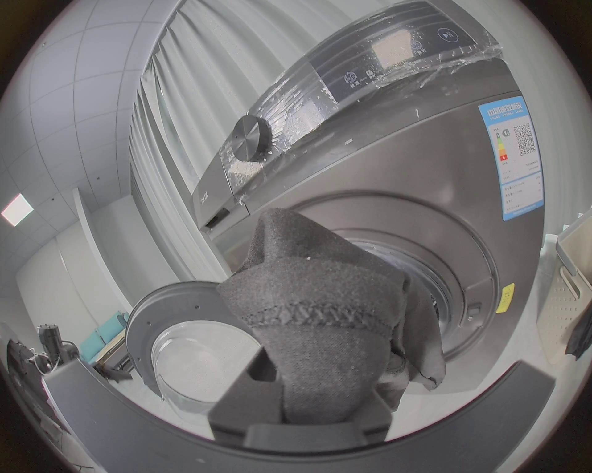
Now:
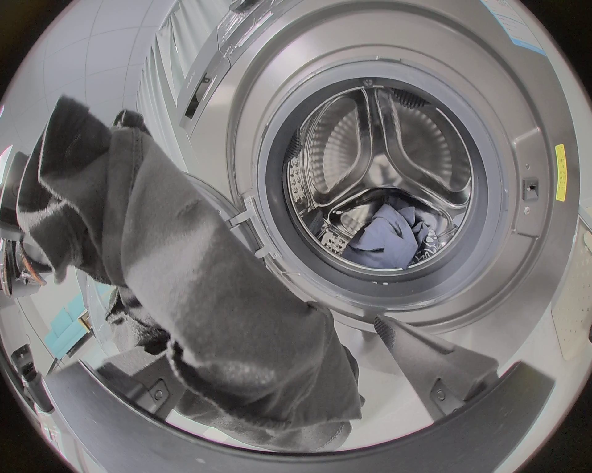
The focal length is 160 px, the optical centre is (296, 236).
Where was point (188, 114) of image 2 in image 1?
[209, 224]
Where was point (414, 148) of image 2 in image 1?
hidden
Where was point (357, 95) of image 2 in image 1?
hidden
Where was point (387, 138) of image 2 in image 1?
hidden
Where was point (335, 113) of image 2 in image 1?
hidden
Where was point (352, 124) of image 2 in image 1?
hidden
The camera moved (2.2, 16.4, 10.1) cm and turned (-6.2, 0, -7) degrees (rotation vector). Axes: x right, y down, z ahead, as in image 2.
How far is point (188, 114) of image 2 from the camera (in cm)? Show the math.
Match in image 1: (209, 224)
Lens distortion: too large to triangulate
Estimated depth ≈ 23.9 cm
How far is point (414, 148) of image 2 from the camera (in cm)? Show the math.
Match in image 1: hidden, so can't triangulate
Estimated depth ≈ 30.9 cm
